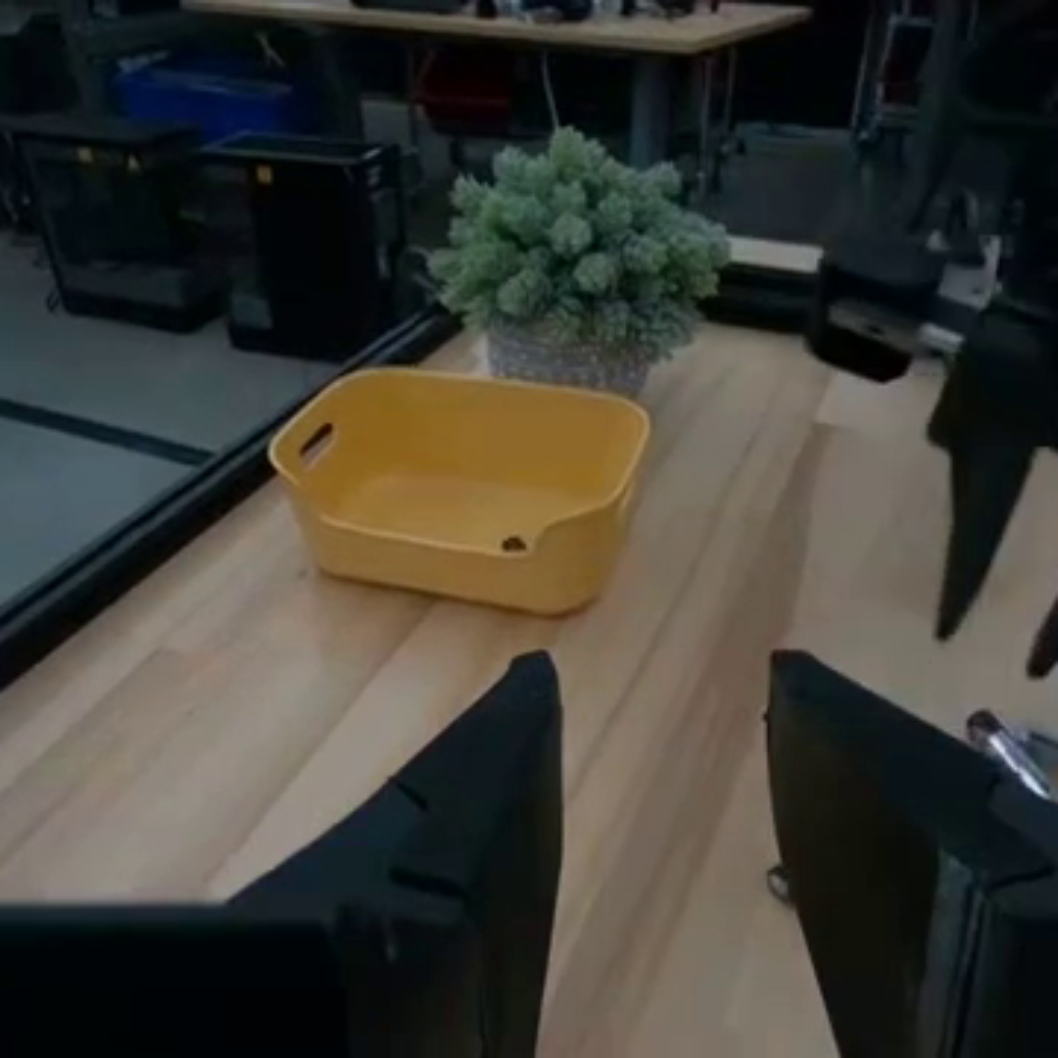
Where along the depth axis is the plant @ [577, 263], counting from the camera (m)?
The camera is 0.466 m from the plant @ [577, 263].
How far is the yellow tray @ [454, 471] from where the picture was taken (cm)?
I'd estimate 48.0 cm.
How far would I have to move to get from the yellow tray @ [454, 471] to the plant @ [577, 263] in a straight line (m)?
Just about 0.119 m.
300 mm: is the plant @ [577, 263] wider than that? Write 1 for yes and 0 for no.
0
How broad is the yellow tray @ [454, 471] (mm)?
155 mm wide.
